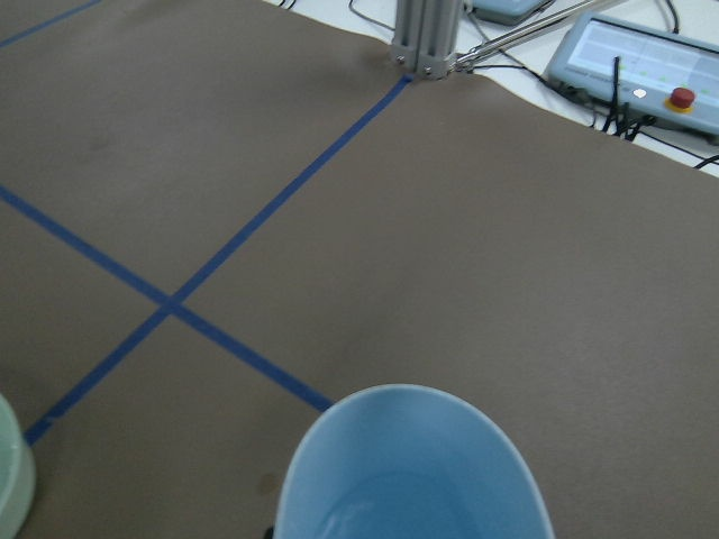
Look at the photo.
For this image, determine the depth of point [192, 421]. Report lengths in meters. ~0.324 m.
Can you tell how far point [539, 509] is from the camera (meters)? ~0.151 m.
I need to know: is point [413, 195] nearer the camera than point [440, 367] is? No.
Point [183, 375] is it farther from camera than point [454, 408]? Yes.
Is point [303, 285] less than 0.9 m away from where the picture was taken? Yes.
